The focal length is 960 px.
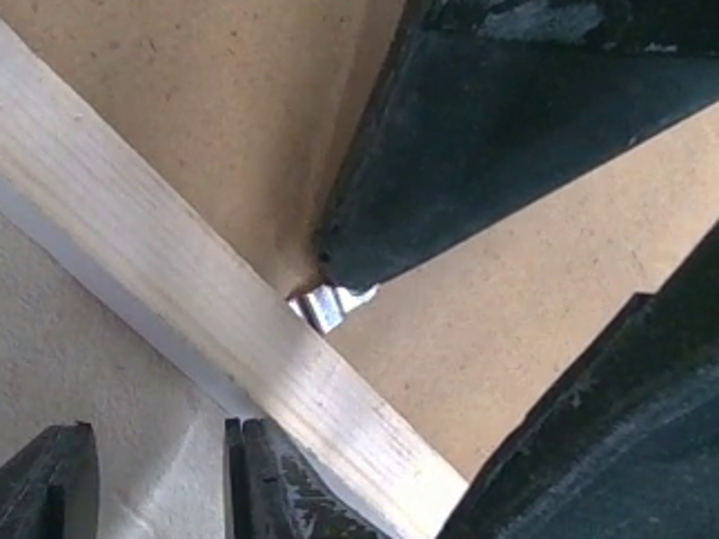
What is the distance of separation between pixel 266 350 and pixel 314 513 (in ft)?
0.146

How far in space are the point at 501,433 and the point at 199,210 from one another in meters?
0.078

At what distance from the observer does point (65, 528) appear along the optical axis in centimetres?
11.3

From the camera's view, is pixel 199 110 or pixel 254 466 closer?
pixel 254 466

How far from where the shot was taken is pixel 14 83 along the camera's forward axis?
4.67 inches

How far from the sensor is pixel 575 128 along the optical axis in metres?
0.147

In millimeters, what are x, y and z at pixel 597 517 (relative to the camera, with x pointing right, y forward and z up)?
(24, 102, -25)

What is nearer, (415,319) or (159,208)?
(159,208)

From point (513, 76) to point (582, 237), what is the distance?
0.068 m

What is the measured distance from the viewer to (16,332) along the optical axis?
0.139 metres

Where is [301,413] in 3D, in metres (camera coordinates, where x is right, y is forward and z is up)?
(-0.009, 0.149, -0.022)

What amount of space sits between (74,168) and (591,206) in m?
0.111

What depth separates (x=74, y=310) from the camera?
0.474 feet

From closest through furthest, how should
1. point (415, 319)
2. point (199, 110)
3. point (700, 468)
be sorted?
point (700, 468) → point (199, 110) → point (415, 319)

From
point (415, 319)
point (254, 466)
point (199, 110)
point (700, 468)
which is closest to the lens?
point (700, 468)

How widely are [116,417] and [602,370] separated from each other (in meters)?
0.086

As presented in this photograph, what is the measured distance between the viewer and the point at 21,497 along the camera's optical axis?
10.4 cm

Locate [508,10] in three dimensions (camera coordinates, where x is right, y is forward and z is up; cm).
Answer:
(1.9, 12.9, 3.4)

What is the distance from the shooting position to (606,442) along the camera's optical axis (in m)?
0.092

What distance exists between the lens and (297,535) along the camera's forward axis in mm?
97

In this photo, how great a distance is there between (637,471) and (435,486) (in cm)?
7.5

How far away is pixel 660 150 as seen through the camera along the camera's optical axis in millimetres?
209

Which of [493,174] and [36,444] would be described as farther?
[493,174]
